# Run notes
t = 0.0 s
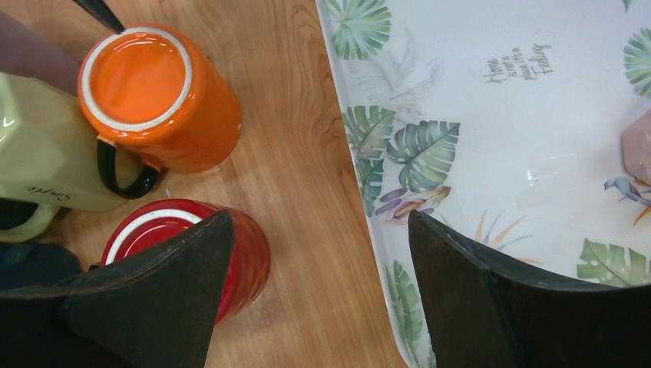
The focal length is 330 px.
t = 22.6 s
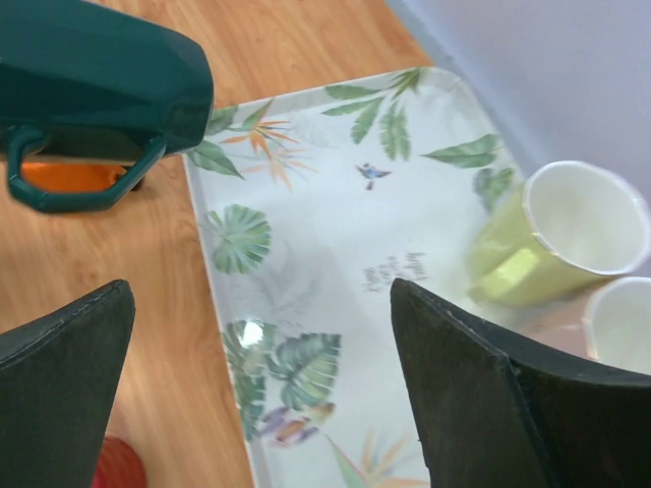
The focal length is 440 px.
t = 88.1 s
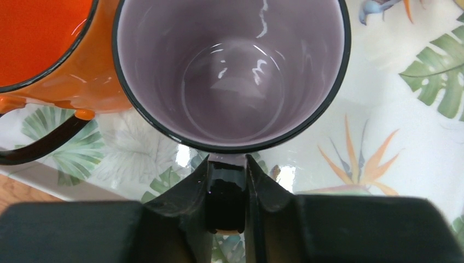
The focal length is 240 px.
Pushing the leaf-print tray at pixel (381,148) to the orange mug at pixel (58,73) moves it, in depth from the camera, closer
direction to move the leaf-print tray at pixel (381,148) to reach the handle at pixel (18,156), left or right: left
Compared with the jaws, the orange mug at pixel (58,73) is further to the left in the image.
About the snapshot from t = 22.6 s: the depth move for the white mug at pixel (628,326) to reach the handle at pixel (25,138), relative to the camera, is closer
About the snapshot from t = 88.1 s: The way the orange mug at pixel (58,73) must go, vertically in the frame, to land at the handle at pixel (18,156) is down.
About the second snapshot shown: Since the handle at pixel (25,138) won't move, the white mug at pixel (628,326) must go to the left in the image to meet it.
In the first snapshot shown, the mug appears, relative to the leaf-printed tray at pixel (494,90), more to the left.
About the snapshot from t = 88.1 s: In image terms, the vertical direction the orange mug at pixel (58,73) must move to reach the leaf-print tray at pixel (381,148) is down.
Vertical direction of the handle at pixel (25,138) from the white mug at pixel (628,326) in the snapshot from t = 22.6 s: up
